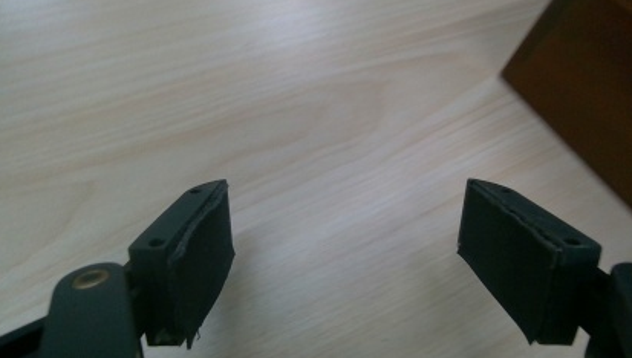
Straight-line distance, the dark brown wooden box at 586,78 to the pale wood-grain tabletop at 218,95, in centimetres?
Answer:
15.2
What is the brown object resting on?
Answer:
The brown object is resting on a pale wood-grain surface.
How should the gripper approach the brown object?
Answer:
Move right slowly and avoid bumping its corner.
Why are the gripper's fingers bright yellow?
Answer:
They aren't yellow; they're black.
